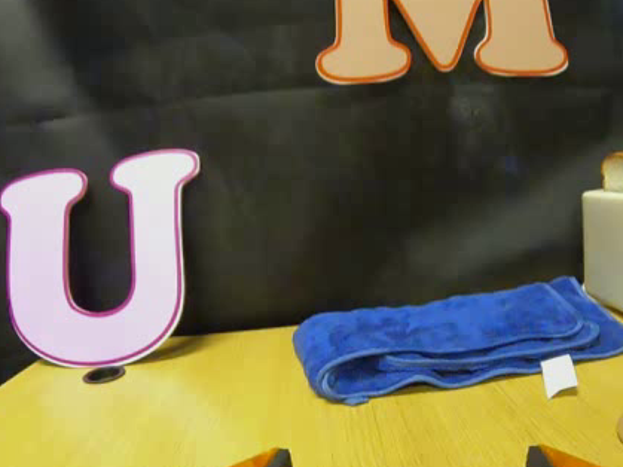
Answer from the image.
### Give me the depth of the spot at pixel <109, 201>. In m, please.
Maybe 0.587 m.

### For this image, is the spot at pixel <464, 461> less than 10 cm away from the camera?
No

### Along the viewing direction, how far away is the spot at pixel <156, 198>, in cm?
Around 57.8 cm.

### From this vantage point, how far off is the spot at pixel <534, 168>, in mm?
Maybe 583 mm.

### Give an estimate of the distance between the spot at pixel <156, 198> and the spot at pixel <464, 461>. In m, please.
approx 0.483 m

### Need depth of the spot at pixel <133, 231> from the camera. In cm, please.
I'd estimate 57.9 cm.

